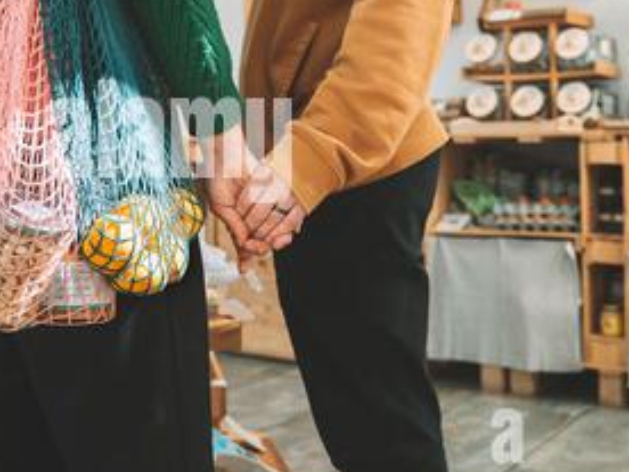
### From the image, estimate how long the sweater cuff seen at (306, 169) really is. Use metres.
0.11

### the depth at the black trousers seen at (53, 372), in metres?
2.10

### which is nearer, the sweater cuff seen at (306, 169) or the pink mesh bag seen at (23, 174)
pink mesh bag

